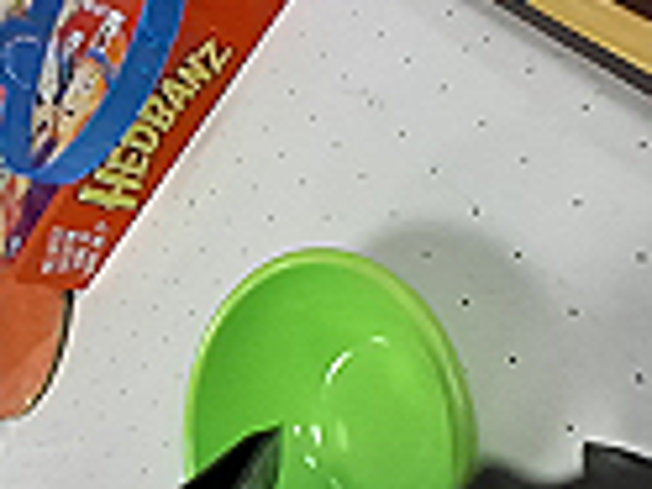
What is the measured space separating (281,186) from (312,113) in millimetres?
42

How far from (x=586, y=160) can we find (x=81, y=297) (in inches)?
13.81

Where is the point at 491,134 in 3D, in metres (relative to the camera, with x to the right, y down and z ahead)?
(0.065, -0.043, 0.182)

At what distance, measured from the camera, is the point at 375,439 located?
18.2 centimetres

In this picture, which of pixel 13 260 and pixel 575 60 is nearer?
pixel 575 60

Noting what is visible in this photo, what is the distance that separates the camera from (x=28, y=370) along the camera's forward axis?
37.9cm

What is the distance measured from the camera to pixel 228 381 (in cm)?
19.0

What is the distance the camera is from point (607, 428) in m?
0.136

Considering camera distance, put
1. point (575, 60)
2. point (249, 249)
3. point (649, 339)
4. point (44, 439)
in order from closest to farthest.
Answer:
1. point (649, 339)
2. point (575, 60)
3. point (249, 249)
4. point (44, 439)

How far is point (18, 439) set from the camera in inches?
15.13

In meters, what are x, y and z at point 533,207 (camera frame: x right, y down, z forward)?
(0.074, -0.013, 0.164)

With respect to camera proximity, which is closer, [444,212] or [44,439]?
[444,212]

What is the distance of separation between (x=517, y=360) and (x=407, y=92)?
0.125m

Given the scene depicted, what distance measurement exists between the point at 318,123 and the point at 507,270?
12.7cm

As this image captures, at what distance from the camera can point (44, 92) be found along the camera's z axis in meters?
0.369

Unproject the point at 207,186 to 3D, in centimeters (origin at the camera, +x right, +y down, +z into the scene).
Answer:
(-7.2, -3.5, 29.5)

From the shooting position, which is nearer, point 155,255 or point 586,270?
point 586,270

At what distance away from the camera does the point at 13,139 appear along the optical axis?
14.01 inches

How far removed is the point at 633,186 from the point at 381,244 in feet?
0.317

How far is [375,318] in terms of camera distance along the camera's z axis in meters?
0.178

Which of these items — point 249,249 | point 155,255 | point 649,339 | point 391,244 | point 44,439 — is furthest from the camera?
point 44,439

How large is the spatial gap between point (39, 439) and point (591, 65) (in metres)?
0.419

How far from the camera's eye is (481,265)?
0.173m
